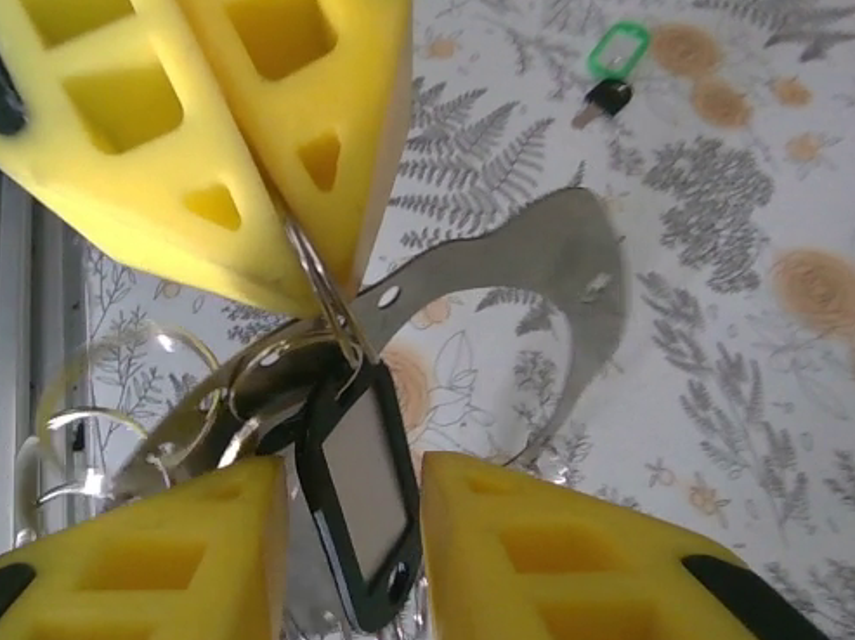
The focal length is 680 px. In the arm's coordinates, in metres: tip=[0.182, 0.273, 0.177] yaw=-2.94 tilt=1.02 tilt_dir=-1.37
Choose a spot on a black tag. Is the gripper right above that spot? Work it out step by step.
Black tag: pixel (359, 498)
Spot straight below the gripper: (355, 496)
Offset right in the picture ≈ 0.001 m
Offset up in the picture ≈ 0.001 m
Picture right, in the arm's axes = (cos(yaw), sin(yaw)) = (cos(-2.94), sin(-2.94)) = (-0.980, -0.200)
Picture up, in the arm's axes = (-sin(yaw), cos(yaw)) = (0.200, -0.980)
Move = offset right · picture right + offset up · picture up = 0.001 · (-0.980, -0.200) + 0.001 · (0.200, -0.980) = (-0.001, -0.001) m
Goal = tip + move = (0.182, 0.273) + (-0.001, -0.001) = (0.181, 0.272) m
Length of the move = √((-0.001)² + (-0.001)²) = 0.001 m
Lined up (within 0.02 m)? 0.001 < 0.02, so yes
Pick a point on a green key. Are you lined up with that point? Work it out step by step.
Green key: pixel (611, 68)
Spot straight below the gripper: (355, 496)
Offset right in the picture ≈ 0.141 m
Offset up in the picture ≈ 0.242 m
Picture right, in the arm's axes = (cos(yaw), sin(yaw)) = (cos(-2.94), sin(-2.94)) = (-0.980, -0.200)
Picture up, in the arm's axes = (-sin(yaw), cos(yaw)) = (0.200, -0.980)
Move = offset right · picture right + offset up · picture up = 0.141 · (-0.980, -0.200) + 0.242 · (0.200, -0.980) = (-0.090, -0.265) m
Goal = tip + move = (0.182, 0.273) + (-0.090, -0.265) = (0.092, 0.008) m
Length of the move = √((-0.090)² + (-0.265)²) = 0.280 m
Lined up (within 0.02 m)? 0.280 ≥ 0.02, so no
